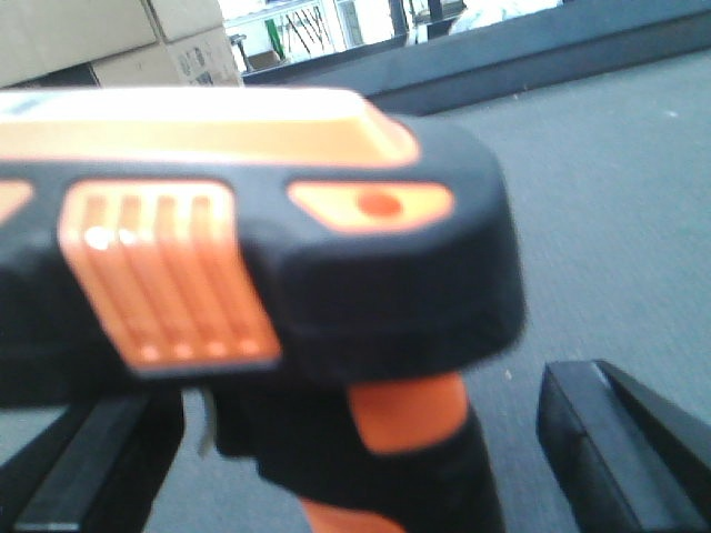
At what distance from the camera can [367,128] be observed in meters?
0.078

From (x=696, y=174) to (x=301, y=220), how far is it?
39.5cm

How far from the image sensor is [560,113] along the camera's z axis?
0.546 metres

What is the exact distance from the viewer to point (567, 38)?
603 mm

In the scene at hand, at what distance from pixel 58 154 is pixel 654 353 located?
0.257 meters

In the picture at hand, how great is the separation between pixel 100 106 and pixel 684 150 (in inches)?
17.25

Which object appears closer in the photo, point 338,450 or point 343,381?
point 343,381

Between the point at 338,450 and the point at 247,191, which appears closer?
the point at 247,191

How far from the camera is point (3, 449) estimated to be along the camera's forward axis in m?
0.325

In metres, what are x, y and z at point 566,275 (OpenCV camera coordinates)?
(0.123, 0.015, 0.319)

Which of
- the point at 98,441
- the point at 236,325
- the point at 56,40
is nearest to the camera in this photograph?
the point at 236,325

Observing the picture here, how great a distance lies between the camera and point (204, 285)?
0.192 ft

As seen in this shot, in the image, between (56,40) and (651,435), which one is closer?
(651,435)

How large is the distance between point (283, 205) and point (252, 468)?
0.224m

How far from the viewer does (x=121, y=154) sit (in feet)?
0.236

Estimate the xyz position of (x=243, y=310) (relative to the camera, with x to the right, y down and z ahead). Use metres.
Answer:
(-0.012, 0.007, 0.060)

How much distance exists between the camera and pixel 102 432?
8.4 centimetres

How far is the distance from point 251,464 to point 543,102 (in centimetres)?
48.7

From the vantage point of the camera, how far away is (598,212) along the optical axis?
1.210 feet

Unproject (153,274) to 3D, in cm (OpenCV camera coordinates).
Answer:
(-2.1, 0.3, 5.8)

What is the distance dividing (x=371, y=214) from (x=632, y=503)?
5.3 cm

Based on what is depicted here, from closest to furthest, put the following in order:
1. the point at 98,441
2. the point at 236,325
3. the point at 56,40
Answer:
1. the point at 236,325
2. the point at 98,441
3. the point at 56,40

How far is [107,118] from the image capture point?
8.0 cm
